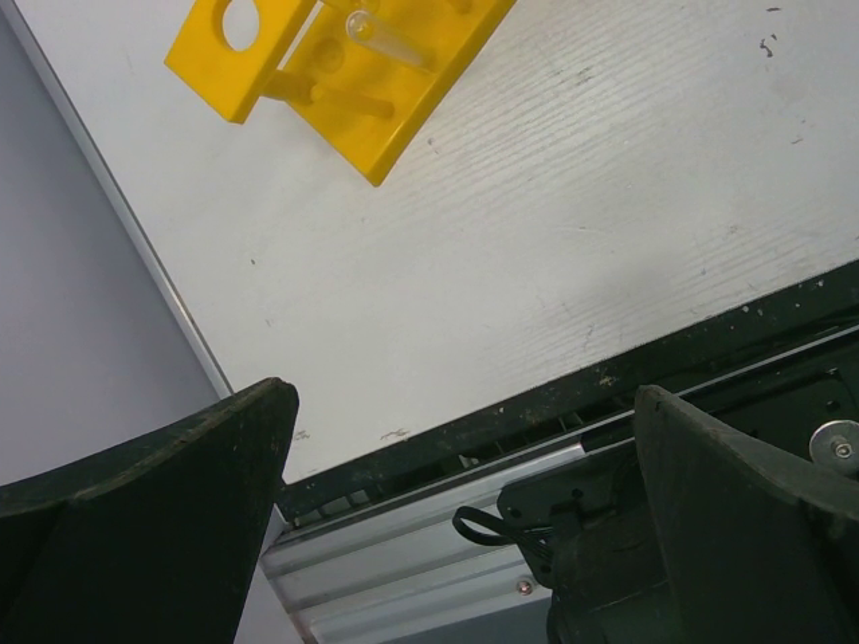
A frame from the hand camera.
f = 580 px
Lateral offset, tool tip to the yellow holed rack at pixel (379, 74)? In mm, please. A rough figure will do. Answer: 51 mm left
